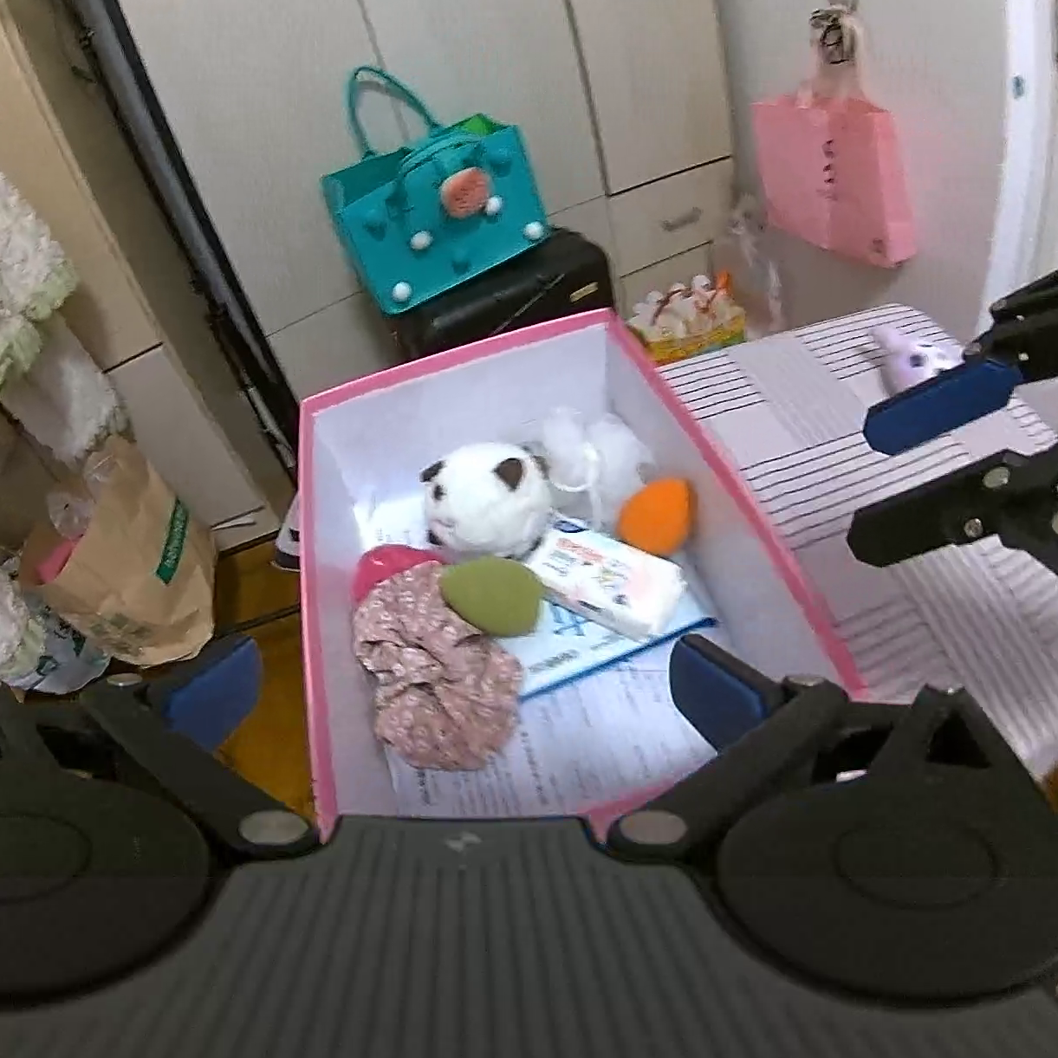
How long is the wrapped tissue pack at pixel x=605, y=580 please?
84 millimetres
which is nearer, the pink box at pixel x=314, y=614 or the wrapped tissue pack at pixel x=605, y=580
the pink box
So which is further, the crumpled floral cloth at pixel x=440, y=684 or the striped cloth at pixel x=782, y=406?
the striped cloth
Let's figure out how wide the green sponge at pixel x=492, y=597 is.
39 millimetres
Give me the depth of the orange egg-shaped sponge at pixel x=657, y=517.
343 millimetres
